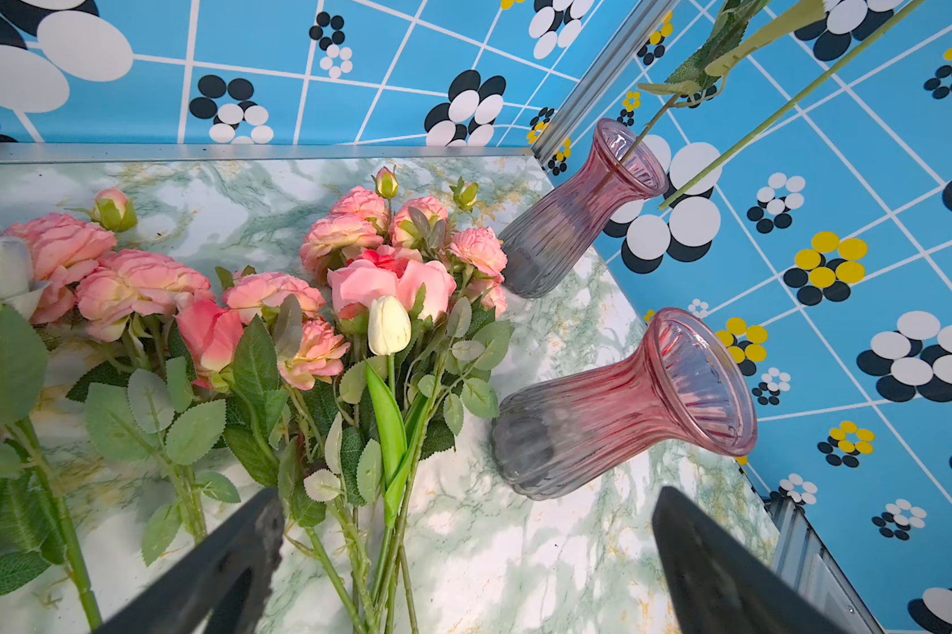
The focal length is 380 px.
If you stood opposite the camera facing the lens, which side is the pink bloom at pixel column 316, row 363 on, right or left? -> Right
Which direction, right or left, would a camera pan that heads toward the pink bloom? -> Left
